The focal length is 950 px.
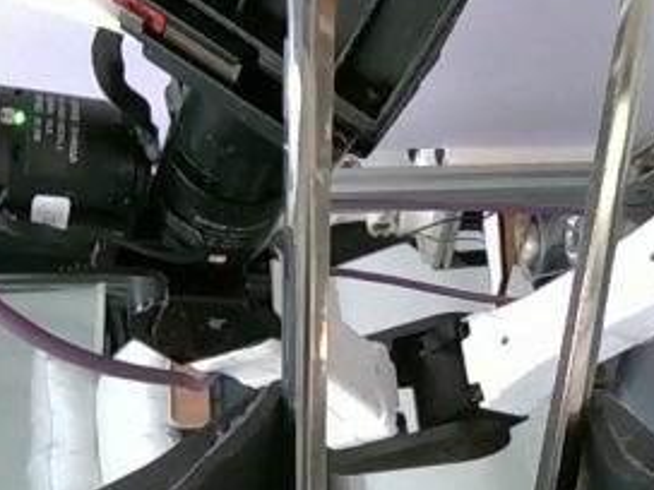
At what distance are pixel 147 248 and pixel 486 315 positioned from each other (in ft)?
0.86

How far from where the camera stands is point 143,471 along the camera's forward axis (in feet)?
0.35

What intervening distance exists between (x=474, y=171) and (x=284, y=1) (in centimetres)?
56.8

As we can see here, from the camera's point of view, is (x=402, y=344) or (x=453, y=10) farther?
(x=402, y=344)

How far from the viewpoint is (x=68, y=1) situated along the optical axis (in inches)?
13.71

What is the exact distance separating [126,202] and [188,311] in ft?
0.22

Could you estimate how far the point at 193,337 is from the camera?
0.46 meters

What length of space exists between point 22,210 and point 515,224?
0.87 meters

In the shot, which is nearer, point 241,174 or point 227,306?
point 241,174

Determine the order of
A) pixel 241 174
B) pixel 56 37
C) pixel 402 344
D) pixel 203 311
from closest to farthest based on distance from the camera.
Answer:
pixel 241 174 < pixel 203 311 < pixel 402 344 < pixel 56 37

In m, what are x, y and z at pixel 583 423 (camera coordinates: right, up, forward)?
(0.036, -0.025, 0.127)

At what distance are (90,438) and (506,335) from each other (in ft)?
7.45

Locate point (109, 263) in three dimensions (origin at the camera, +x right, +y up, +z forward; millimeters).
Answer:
(-91, -8, 419)

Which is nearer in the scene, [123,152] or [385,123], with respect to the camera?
[385,123]

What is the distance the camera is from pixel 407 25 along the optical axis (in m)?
0.31

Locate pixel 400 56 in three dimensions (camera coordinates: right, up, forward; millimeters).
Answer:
(25, 63, 317)

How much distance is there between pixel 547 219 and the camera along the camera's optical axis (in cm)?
106.4

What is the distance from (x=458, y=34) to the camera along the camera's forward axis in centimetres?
77.2

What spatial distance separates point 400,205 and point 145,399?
1970mm

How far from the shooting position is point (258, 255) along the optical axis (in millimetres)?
446

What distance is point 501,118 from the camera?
84.7 centimetres

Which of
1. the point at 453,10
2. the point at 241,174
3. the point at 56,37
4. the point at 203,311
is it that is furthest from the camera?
the point at 56,37

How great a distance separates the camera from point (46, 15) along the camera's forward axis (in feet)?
2.41
